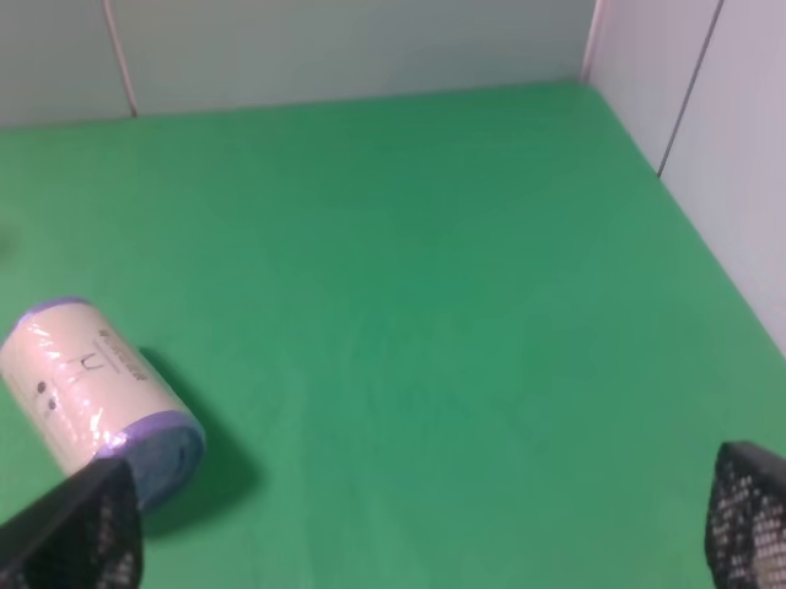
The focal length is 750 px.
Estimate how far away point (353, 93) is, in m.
0.66
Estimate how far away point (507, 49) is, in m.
0.67
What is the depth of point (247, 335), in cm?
47.0
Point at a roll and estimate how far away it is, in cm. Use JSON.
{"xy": [93, 398], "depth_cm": 36.0}
